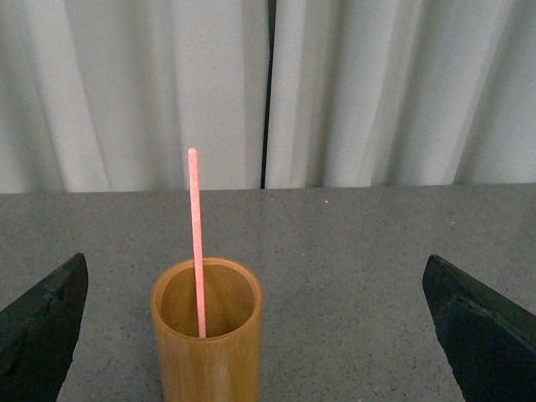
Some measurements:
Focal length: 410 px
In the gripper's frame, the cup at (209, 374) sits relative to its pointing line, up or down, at 0.183 m down.
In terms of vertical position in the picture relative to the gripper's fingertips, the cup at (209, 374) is further down.
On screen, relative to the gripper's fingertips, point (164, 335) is lower.
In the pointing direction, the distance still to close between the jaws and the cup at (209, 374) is 0.093 m.
